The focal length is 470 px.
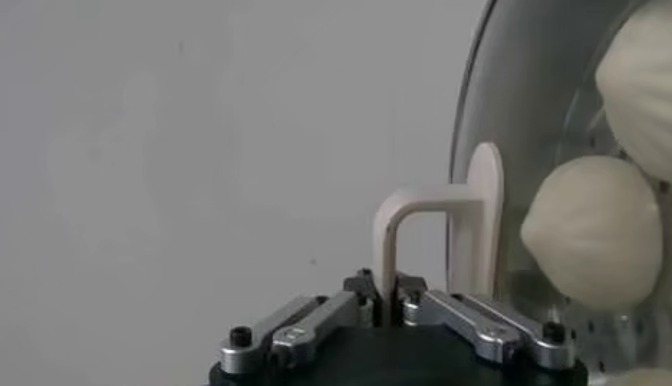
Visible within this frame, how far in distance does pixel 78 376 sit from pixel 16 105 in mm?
300

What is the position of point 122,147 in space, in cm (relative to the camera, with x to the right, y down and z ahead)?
(-21.9, -4.8, 49.3)

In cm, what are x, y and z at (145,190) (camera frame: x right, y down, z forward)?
(-19.8, -0.4, 50.1)

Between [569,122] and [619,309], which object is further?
[569,122]

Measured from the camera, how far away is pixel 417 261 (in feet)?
1.704

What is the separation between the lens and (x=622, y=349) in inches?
9.70

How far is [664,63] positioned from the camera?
150 mm

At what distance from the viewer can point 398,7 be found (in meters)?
0.468

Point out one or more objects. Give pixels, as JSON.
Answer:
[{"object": "glass lid", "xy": [511, 89]}]

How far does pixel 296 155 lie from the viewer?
495 millimetres

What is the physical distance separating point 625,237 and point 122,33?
1.536ft

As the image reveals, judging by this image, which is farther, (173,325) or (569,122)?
(173,325)

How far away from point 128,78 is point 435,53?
1.031ft

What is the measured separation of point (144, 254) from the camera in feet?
1.690

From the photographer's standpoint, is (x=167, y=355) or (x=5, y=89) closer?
(x=5, y=89)

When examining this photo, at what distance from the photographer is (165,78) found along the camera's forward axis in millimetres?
480

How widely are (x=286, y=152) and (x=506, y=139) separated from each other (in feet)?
0.855

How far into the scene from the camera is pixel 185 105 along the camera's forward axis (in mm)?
485
